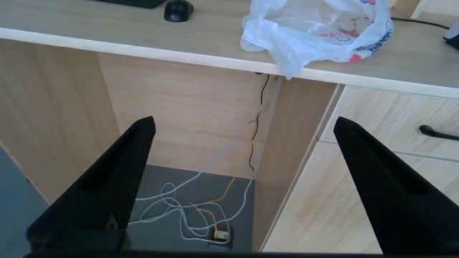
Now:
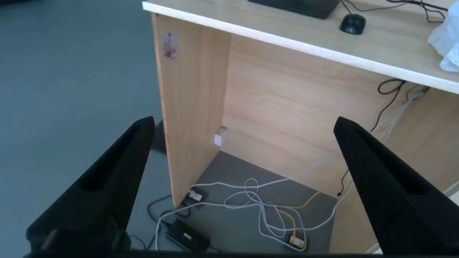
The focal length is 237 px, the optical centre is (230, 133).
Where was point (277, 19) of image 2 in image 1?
[88, 16]
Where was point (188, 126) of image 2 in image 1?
[62, 149]
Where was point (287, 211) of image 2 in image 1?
[208, 206]
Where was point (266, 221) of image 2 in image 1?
[187, 223]
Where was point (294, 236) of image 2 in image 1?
[217, 229]
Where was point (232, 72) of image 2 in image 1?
[109, 77]
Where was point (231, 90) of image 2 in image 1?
[115, 97]
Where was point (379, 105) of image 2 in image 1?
[259, 84]
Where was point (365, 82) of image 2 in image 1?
hidden
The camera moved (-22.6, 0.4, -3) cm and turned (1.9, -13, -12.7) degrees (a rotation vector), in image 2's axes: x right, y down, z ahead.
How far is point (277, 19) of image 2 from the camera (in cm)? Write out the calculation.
In image 1: (88, 16)
Lens distortion: small
Without the rotation = (88, 16) rotated by (-1.9, 13, 12.7) degrees = (179, 15)
Shift in x = 179 - 277 = -98 px
Pixels from centre = 179 - 230 = -51 px
Depth = (focal length × move right - pixels from centre × move ahead) / shift = (237 × (-22.6) - (-51) × (-3)) / (-98) = (-5356.2 - 153) / (-98) = -5509.2 / (-98) = 56.2 cm
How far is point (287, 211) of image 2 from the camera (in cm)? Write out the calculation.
In image 1: (208, 206)
Lens distortion: small
Without the rotation = (208, 206) rotated by (-1.9, 13, 12.7) degrees = (245, 214)
Shift in x = 245 - 287 = -42 px
Pixels from centre = 245 - 230 = 15 px
Depth = (focal length × move right - pixels from centre × move ahead) / shift = (237 × (-22.6) - 15 × (-3)) / (-42) = (-5356.2 - (-45)) / (-42) = -5311.2 / (-42) = 126.5 cm
